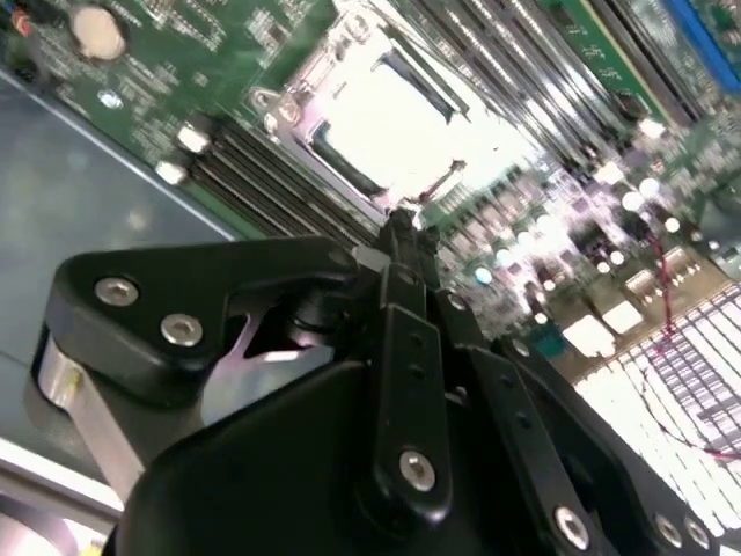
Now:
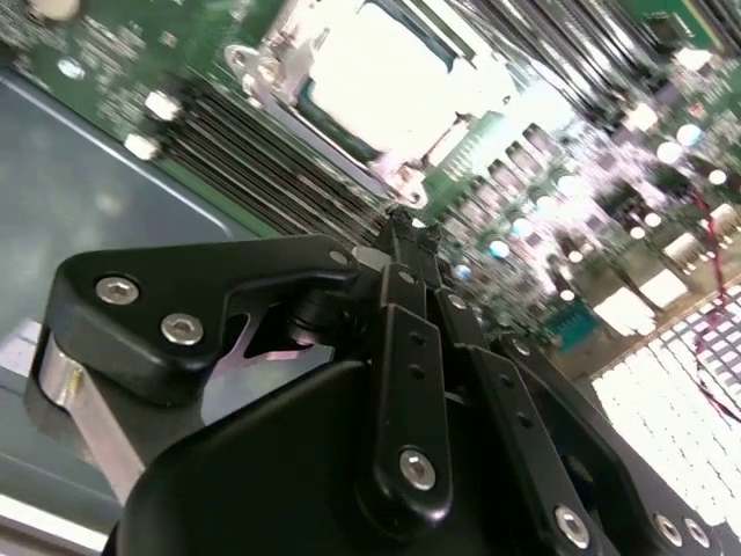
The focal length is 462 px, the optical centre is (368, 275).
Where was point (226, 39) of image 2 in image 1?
[251, 83]
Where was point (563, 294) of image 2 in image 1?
[537, 317]
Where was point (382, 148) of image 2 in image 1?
[385, 185]
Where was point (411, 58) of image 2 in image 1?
[415, 111]
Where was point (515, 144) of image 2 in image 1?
[501, 185]
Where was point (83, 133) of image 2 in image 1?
[117, 157]
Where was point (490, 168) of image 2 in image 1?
[478, 205]
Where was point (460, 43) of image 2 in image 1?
[457, 99]
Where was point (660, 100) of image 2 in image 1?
[625, 160]
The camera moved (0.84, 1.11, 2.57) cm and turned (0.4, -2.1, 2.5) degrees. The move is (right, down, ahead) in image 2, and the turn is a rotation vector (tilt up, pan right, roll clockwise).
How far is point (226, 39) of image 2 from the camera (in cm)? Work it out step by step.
In image 1: (251, 83)
Lens distortion: small
Corrected for the turn = (251, 83) rotated by (-0.4, 2.1, -2.5) degrees = (261, 93)
Shift in y = 93 - 39 = 54 px
Pixels from centre = 93 - 275 = -182 px
Depth = (focal length · move down - pixels from centre · move ahead) / shift = (462 · 1.11 - (-182) · 2.57) / 54 = (512.82 - (-467.74)) / 54 = 980.56 / 54 = 18.2 cm
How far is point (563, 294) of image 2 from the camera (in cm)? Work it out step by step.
In image 1: (537, 317)
Lens distortion: small
Corrected for the turn = (537, 317) rotated by (-0.4, 2.1, -2.5) degrees = (558, 313)
Shift in y = 313 - 294 = 19 px
Pixels from centre = 313 - 275 = 38 px
Depth = (focal length · move down - pixels from centre · move ahead) / shift = (462 · 1.11 - 38 · 2.57) / 19 = (512.82 - 97.66) / 19 = 415.16 / 19 = 21.9 cm
